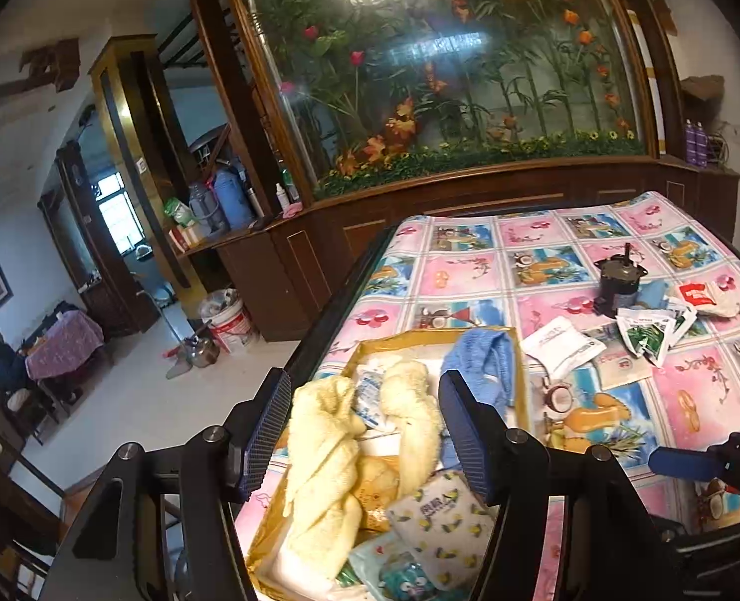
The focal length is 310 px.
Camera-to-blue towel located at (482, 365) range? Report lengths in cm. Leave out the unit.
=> 26.2
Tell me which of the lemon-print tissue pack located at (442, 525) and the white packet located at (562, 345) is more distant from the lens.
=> white packet
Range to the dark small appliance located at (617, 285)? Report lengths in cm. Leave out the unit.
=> 27.1
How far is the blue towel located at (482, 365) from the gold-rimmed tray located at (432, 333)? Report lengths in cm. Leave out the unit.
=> 7.5
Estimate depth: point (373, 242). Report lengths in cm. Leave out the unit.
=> 70.7
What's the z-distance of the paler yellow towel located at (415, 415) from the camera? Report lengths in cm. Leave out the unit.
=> 23.6
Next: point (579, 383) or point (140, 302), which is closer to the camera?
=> point (579, 383)
